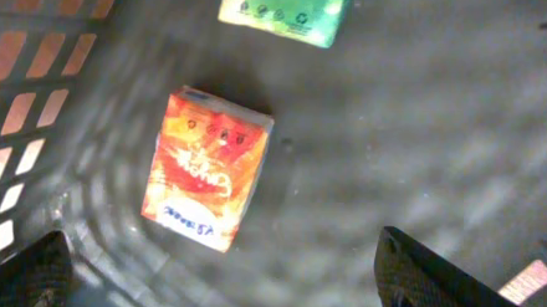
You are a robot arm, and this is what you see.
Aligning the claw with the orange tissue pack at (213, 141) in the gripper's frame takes 6 mm left and 28 mm down.
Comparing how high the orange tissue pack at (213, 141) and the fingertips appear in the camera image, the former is higher.
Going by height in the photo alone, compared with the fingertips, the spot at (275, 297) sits lower.
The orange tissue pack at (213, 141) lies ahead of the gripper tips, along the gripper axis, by 99 mm.
